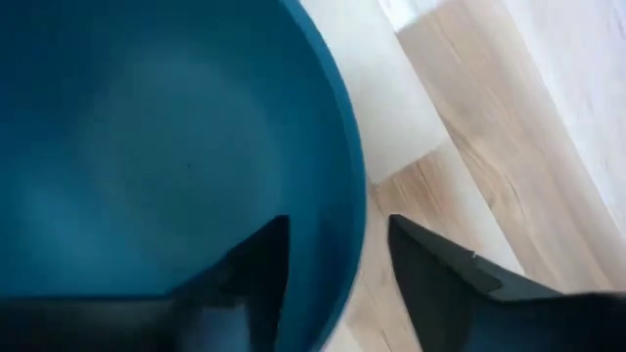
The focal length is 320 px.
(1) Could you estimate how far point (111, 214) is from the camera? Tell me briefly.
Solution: Depth: 13.6 centimetres.
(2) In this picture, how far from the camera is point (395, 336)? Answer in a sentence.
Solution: The depth is 16.1 centimetres.
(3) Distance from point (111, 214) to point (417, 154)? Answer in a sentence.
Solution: They're about 13.7 centimetres apart.
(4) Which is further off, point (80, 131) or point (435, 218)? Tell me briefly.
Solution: Point (435, 218), by depth.
